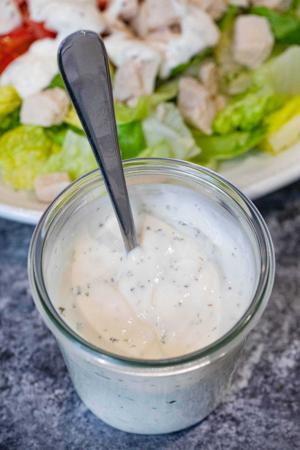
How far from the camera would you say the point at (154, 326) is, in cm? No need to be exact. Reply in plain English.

Looking through the camera, the point at (154, 326) is about 24 cm away.

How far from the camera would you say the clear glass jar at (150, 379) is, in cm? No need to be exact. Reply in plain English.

Looking through the camera, the clear glass jar at (150, 379) is about 22 cm away.

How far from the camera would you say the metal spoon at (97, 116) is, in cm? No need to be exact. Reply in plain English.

Looking through the camera, the metal spoon at (97, 116) is about 22 cm away.

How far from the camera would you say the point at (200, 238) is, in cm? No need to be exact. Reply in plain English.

Looking through the camera, the point at (200, 238) is about 26 cm away.

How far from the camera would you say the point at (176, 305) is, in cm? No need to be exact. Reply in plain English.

Looking through the camera, the point at (176, 305) is about 24 cm away.

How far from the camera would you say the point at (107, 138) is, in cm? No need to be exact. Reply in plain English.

Looking through the camera, the point at (107, 138) is about 23 cm away.

